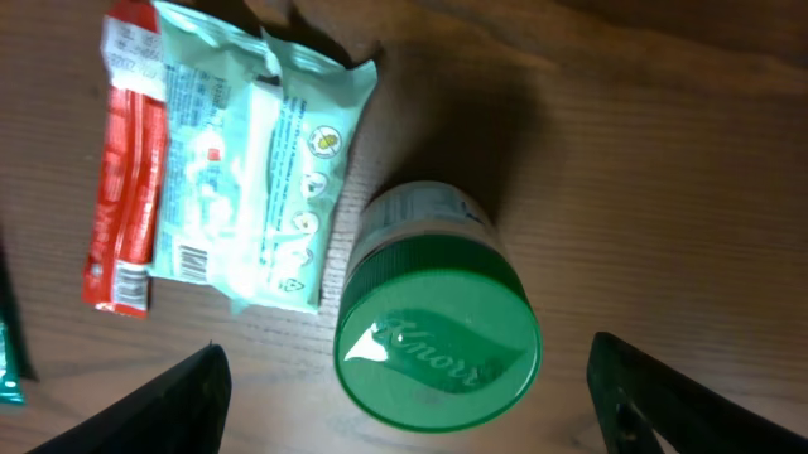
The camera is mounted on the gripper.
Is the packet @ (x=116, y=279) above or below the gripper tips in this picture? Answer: In the picture, the packet @ (x=116, y=279) is above the gripper tips.
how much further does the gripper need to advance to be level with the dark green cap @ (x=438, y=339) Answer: That'd be 2.8 centimetres.
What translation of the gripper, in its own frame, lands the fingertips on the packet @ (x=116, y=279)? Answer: Move 14.0 centimetres left, 3.6 centimetres down and 9.8 centimetres forward.
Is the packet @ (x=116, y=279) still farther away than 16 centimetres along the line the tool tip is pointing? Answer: no
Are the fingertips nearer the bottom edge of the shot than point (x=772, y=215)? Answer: Yes.
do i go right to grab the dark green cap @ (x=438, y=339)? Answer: yes
